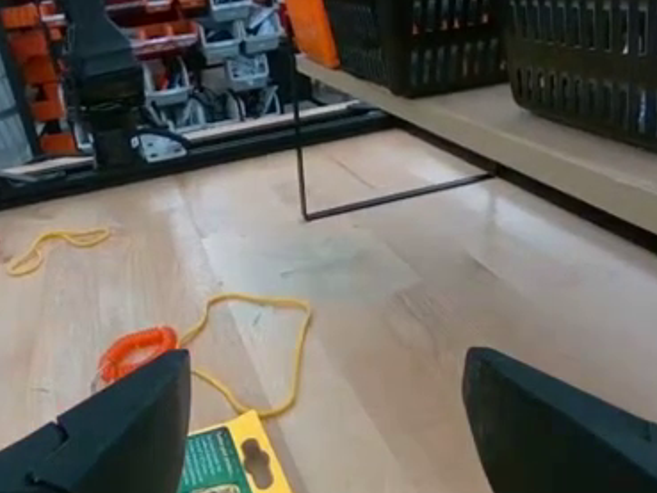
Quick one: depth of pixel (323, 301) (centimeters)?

42.0 centimeters.

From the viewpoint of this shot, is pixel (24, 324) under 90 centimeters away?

Yes.

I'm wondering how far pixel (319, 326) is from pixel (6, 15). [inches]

114.8 inches.

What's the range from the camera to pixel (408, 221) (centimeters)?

53.1 centimeters.

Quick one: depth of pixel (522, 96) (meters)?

0.255 meters.

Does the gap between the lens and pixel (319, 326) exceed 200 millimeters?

Yes.

